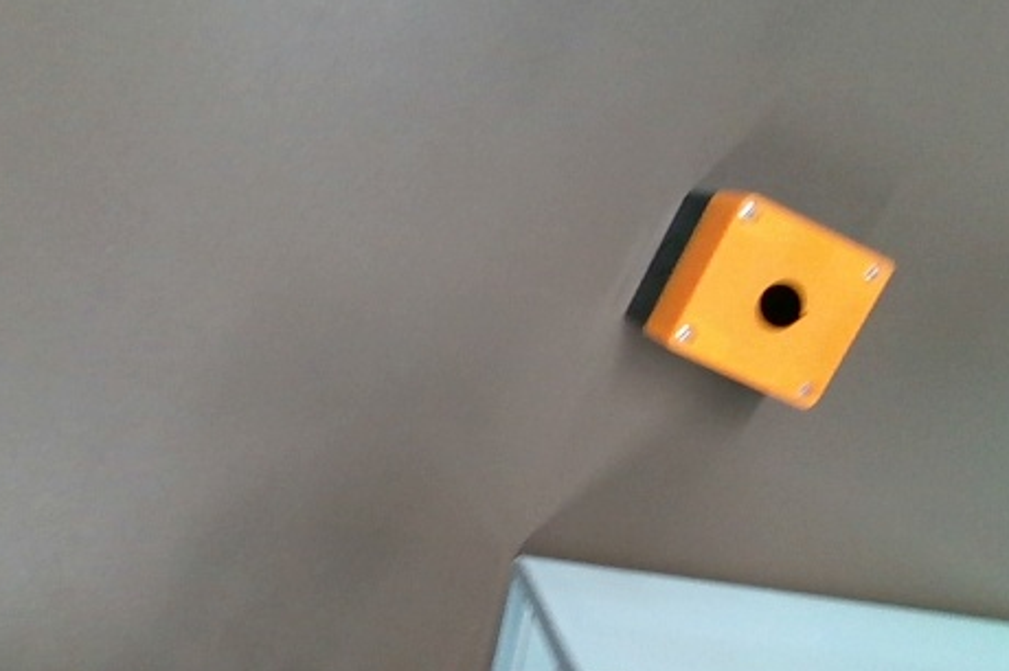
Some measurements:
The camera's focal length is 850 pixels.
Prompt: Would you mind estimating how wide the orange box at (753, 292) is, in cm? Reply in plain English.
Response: I'd put it at 9.7 cm.

